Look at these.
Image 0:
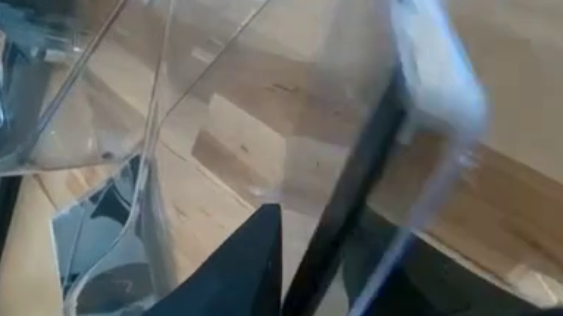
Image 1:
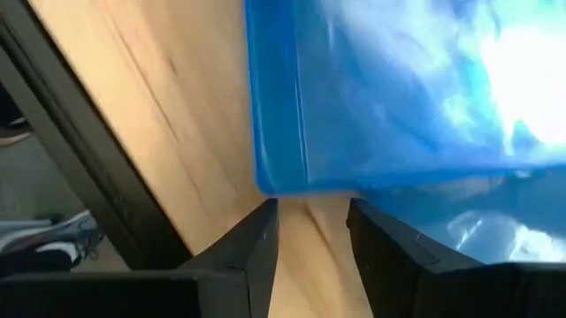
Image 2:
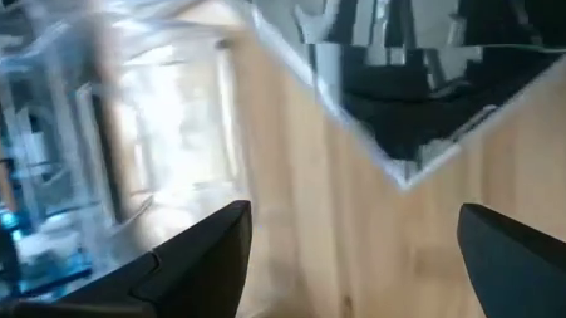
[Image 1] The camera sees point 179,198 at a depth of eleven centimetres.
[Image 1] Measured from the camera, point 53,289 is three centimetres away.
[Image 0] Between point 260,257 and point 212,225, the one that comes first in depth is point 260,257.
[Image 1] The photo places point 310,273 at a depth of thirteen centimetres.
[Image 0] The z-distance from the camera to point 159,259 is thirty-one centimetres.
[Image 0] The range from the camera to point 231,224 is twenty-seven centimetres.
